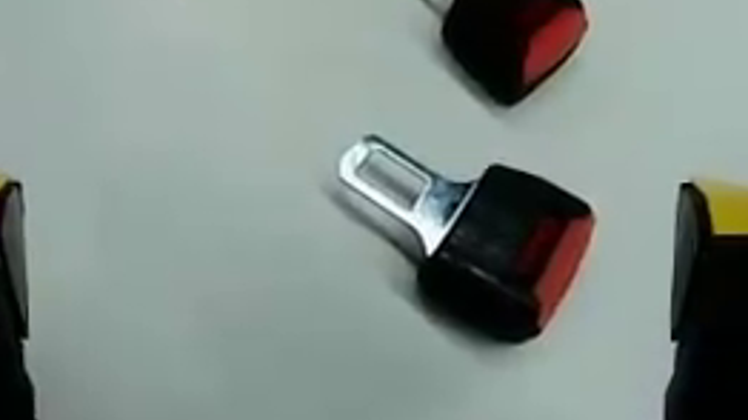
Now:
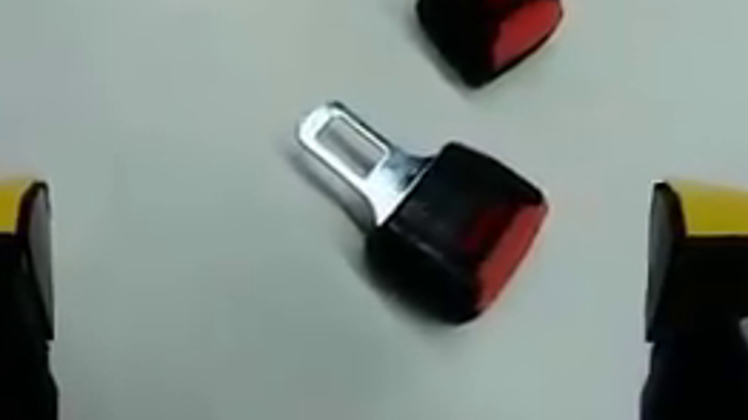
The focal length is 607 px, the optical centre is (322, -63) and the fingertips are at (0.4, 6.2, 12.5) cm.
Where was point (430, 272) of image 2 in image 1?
[485, 296]
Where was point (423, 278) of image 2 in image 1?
[479, 302]
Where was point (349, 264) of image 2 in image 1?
[400, 295]
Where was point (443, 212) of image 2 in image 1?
[494, 236]
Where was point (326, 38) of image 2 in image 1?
[352, 70]
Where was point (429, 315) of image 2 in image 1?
[485, 337]
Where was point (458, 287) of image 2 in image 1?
[515, 307]
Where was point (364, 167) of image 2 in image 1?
[407, 198]
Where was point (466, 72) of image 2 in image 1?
[497, 91]
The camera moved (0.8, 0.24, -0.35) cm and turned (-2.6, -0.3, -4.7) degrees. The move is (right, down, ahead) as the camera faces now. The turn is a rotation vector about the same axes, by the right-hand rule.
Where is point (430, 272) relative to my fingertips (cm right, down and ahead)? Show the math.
Same point in image 1: (485, 296)
Lens distortion: too large to triangulate
Depth ≈ 17.4 cm
Right of the camera ≈ 3.5 cm
Down from the camera ≈ 10.9 cm
Offset = (right, down, depth) − fingertips = (3.5, 10.9, 17.4) − (0.4, 6.2, 12.5) = (3.1, 4.7, 4.9) cm
Is that point where the fingertips would close? no
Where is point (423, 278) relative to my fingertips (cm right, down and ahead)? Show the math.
Same point in image 1: (479, 302)
Lens distortion: too large to triangulate
Depth ≈ 17.6 cm
Right of the camera ≈ 3.4 cm
Down from the camera ≈ 11.3 cm
Offset = (right, down, depth) − fingertips = (3.4, 11.3, 17.6) − (0.4, 6.2, 12.5) = (3.0, 5.1, 5.1) cm
Is that point where the fingertips would close? no
